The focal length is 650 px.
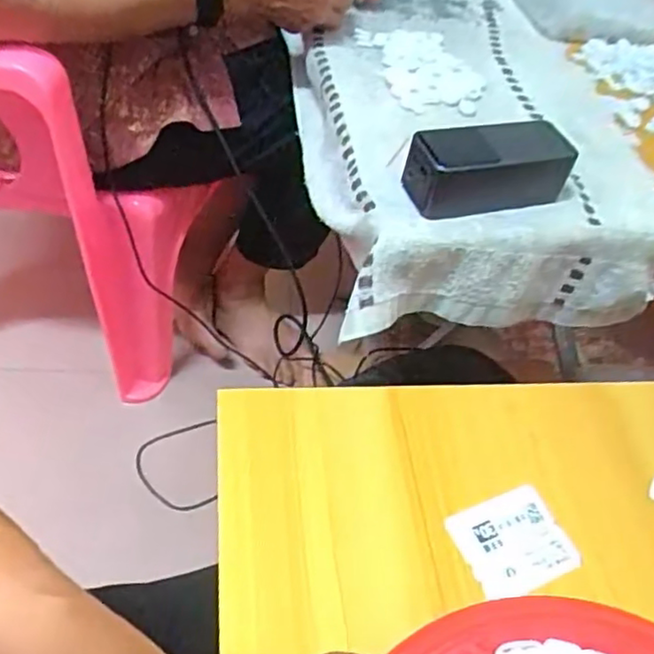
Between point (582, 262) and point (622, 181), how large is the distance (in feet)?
0.307

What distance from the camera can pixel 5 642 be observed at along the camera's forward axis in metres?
0.202

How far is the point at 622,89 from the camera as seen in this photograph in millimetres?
648

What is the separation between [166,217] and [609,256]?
0.508 metres

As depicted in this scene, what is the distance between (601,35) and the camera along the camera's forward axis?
2.319 feet

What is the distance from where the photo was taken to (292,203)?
0.829 m

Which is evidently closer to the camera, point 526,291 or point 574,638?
point 574,638

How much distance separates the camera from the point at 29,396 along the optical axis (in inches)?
36.96

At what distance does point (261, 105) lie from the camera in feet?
2.354

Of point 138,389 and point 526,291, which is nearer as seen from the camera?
point 526,291

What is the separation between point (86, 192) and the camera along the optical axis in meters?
0.717

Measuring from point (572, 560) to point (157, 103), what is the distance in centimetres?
57.5

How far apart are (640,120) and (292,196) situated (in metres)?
0.397

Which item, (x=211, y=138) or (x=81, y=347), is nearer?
(x=211, y=138)

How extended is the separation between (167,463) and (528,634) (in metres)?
0.662

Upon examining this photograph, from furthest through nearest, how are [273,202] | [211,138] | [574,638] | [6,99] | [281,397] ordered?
[273,202] → [211,138] → [6,99] → [281,397] → [574,638]

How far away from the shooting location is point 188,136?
2.406ft

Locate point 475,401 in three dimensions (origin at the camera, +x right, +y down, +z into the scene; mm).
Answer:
(92, 46, 402)

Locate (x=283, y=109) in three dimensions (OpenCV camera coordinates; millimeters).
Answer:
(-48, -237, 705)

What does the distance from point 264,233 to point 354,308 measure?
42.4 cm

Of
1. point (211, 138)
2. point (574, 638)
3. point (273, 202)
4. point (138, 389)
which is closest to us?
point (574, 638)

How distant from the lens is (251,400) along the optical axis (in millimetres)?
385

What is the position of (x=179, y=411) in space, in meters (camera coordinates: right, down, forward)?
(-0.209, 0.120, 0.920)
